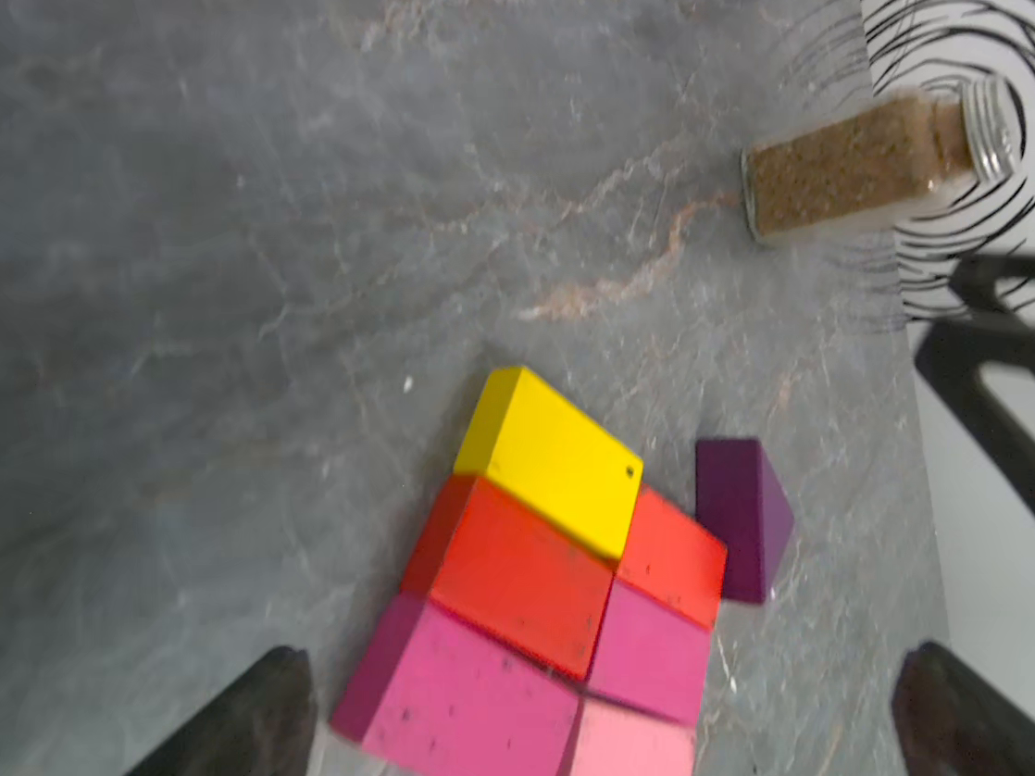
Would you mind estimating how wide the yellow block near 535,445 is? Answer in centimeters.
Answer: About 3.1 centimeters
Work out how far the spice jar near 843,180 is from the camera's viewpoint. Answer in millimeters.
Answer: About 289 millimeters
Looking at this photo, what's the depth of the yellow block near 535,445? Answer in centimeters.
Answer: About 17.2 centimeters
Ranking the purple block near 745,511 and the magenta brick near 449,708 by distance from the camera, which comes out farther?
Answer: The purple block
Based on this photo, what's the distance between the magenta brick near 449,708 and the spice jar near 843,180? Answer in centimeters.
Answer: About 25.3 centimeters
